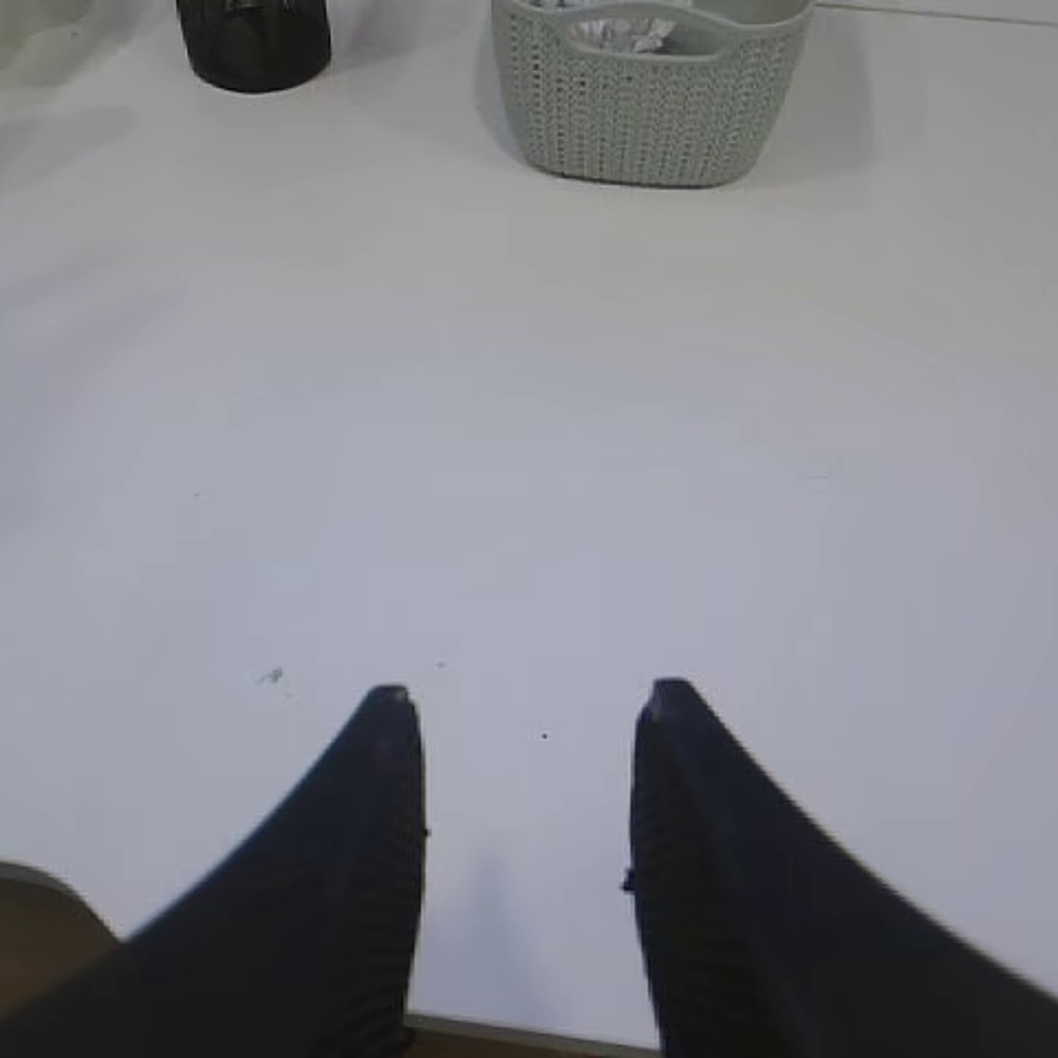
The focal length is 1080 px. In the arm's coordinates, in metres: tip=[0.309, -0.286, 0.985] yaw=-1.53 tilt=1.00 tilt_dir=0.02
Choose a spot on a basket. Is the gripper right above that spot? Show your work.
Basket: at (677, 115)
Spot straight below the gripper: (492, 998)
Error right in the picture ≈ 0.087 m
Error up in the picture ≈ 0.370 m
Picture right, in the arm's axes = (cos(yaw), sin(yaw)) = (cos(-1.53), sin(-1.53)) = (0.041, -0.999)
Picture up, in the arm's axes = (-sin(yaw), cos(yaw)) = (0.999, 0.041)
Move = error right · picture right + error up · picture up = 0.087 · (0.041, -0.999) + 0.370 · (0.999, 0.041) = (0.373, -0.072) m
New position = tip + move = (0.309, -0.286) + (0.373, -0.072) = (0.682, -0.358) m
Distance to move = √(0.373² + (-0.072)²) = 0.380 m
Lined up (within 0.02 m)? 0.380 ≥ 0.02, so no
